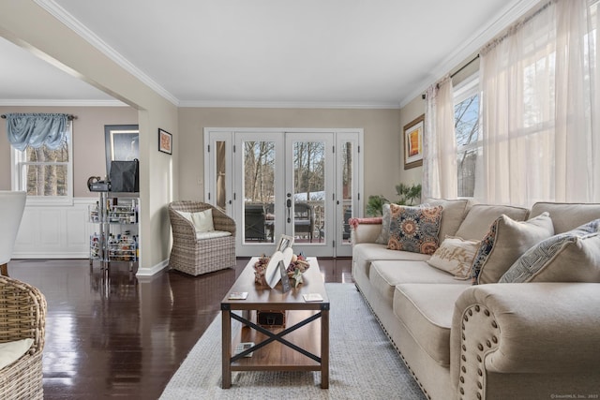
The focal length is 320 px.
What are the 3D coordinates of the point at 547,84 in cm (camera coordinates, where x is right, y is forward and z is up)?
(163, 213, 76)

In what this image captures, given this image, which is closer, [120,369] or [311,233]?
[120,369]

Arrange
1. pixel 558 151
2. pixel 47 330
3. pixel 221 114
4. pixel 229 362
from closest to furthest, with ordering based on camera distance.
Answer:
pixel 229 362 < pixel 558 151 < pixel 47 330 < pixel 221 114

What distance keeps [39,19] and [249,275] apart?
7.85 ft

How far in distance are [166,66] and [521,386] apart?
13.1 feet

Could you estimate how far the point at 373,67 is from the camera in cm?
366

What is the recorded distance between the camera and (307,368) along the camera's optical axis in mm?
1677

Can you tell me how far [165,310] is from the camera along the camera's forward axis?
113 inches

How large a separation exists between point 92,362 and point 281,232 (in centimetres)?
328

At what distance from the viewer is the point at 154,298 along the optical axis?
321 centimetres

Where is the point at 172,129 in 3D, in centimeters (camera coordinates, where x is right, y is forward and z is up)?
(-191, 486, 106)

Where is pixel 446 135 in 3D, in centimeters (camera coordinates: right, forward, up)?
(157, 345, 69)

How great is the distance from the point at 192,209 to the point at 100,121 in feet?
6.97

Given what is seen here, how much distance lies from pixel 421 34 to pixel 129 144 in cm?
432

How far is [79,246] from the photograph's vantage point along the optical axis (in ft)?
16.6

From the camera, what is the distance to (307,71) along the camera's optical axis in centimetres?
375

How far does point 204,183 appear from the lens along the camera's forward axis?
16.6ft

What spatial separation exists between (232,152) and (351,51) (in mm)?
2511

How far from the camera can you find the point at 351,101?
4.97 meters

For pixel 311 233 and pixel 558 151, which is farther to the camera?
pixel 311 233

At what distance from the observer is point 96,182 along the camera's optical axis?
14.9 feet

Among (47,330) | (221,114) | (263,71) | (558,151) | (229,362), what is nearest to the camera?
(229,362)

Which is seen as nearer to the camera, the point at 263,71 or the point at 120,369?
the point at 120,369
